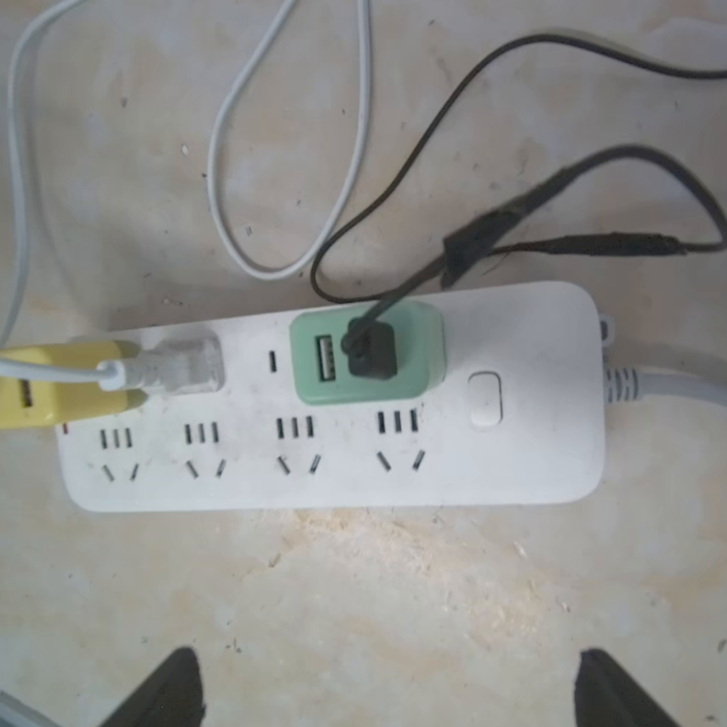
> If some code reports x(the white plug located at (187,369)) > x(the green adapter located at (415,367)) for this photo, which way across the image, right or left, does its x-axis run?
left
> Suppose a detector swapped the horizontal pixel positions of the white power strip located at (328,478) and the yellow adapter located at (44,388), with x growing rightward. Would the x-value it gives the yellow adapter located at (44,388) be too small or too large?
too large
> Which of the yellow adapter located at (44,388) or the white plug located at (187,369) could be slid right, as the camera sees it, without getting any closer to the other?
the white plug
